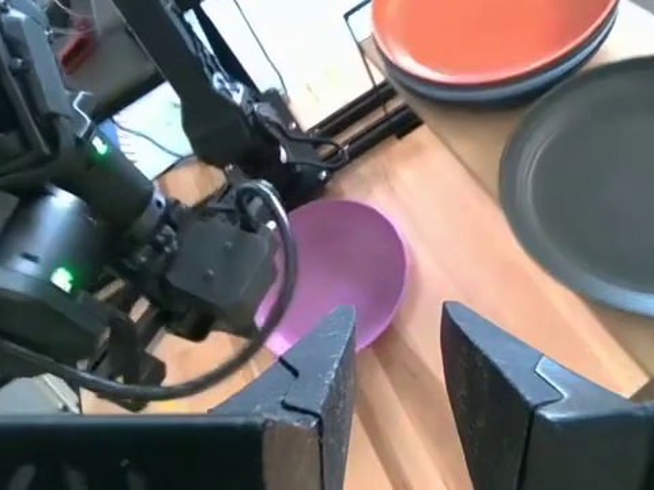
Q: From where this photo was taken, how far away is the surface at (98,72)? I need it in cm. Just the number.
A: 80.8
Q: From where this photo was taken, how far away is the purple plate at (357,266)? I need it in cm. Just the number.
A: 51.3
Q: From where this photo was taken, how far away is the surface at (71,123)? I need it in cm. Just the number.
A: 21.7
Q: From where this photo was taken, how far away is the surface at (143,398)? I need it in cm. Just the number.
A: 27.3
Q: From where this photo was taken, how far away is the surface at (301,362)? I need it in cm. Just the number.
A: 7.3
Q: From where this photo was taken, how far away is the surface at (510,387)? I need it in cm. Just the number.
A: 6.6
Q: distance from camera to the surface at (410,234)? I need it in cm. Just the number.
A: 50.6
Q: the camera and the surface at (512,417) less than 9.3 centimetres apart? Answer yes or no.
A: yes
